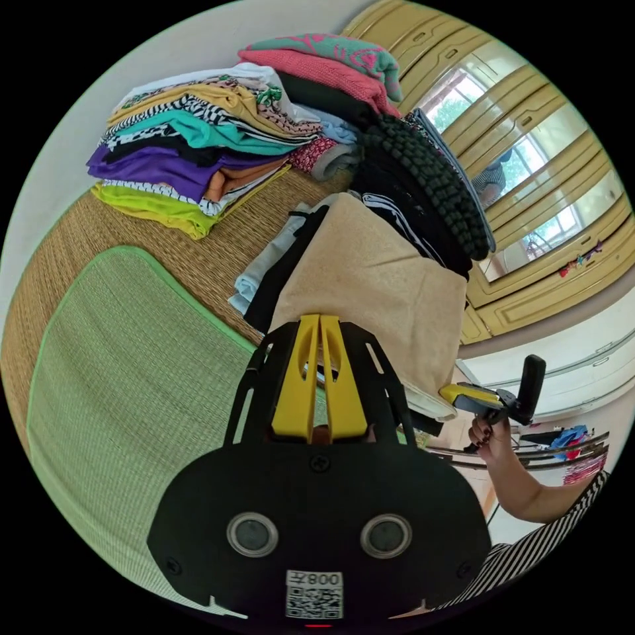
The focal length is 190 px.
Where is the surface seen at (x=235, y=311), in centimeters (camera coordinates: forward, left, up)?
(29.5, 14.6, 2.0)

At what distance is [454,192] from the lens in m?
0.325

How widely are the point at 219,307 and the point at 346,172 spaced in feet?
2.225

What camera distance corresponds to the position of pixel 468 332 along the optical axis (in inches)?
52.89

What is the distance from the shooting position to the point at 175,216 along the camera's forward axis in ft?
0.865

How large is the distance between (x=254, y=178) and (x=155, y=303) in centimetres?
33.3

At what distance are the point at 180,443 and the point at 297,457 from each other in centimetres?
29.2

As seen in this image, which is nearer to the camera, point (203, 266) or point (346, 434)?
point (346, 434)

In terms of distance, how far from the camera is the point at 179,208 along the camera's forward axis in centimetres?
26.2

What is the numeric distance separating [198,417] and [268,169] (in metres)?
0.539

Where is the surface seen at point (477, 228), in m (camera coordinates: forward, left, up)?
(0.355, -0.419, 0.257)

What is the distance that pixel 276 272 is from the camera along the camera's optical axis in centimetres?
23.3

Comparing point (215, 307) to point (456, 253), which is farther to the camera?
point (456, 253)

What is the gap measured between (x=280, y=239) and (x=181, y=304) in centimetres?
20.8

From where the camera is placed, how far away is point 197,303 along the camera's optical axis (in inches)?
10.68

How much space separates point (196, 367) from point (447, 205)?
2.130ft

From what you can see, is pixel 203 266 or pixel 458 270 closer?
pixel 203 266

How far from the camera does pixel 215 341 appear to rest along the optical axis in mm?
269

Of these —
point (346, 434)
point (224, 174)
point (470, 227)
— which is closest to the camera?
point (346, 434)

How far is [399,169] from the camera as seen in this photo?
1.198 ft

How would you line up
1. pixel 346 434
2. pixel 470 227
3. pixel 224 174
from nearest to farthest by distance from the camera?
1. pixel 346 434
2. pixel 224 174
3. pixel 470 227

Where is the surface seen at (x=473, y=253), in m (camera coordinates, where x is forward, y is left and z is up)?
(0.400, -0.431, 0.199)

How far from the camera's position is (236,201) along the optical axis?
0.339 metres
